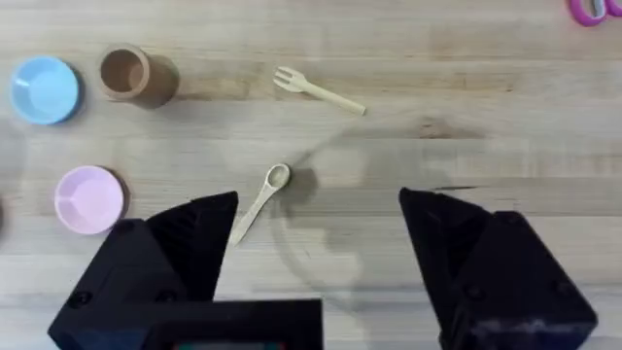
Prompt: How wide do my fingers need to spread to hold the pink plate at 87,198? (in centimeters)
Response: About 8.5 centimeters, judging by the image.

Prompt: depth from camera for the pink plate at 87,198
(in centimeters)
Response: I'd say 41.4 centimeters.

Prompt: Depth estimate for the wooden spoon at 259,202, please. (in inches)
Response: It's about 16.3 inches away.

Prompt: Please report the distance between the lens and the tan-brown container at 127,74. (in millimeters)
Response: I'd say 404 millimeters.

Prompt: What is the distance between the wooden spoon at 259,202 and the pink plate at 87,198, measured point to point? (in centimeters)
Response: roughly 20.0 centimeters

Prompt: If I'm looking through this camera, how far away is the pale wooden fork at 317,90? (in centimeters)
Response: 41.3 centimeters or so.

